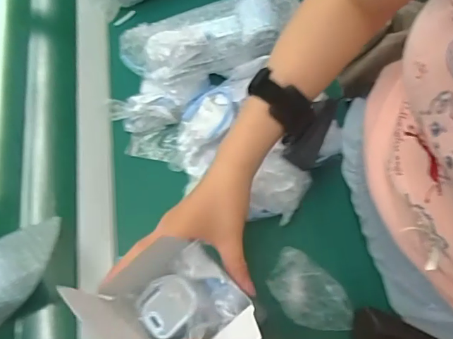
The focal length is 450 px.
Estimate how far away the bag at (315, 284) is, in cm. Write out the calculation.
Edge pixels: (273, 267), (350, 330)
True size ≈ 10.2 cm
Apparent size = √((350 − 273)² + (330 − 267)²) = 99 px
Depth = focal length × true size / apparent size = 450 × 10.2 / 99 = 46.4 cm
